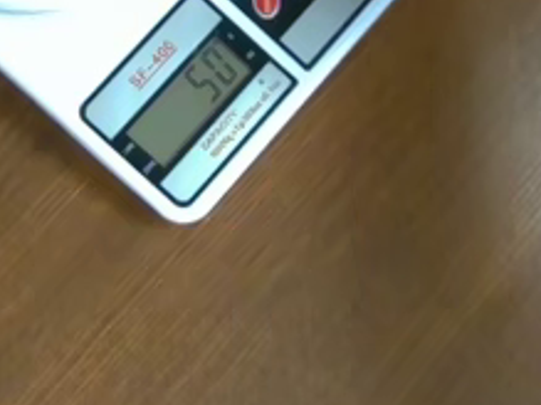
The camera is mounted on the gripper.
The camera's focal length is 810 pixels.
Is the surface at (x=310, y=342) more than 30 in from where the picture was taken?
Nope.
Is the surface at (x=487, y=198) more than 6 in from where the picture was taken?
Yep.
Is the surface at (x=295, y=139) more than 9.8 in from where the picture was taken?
Yep.
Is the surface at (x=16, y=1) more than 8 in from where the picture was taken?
Yep.
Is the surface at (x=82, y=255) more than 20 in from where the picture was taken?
Nope.
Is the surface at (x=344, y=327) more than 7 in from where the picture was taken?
Yep.
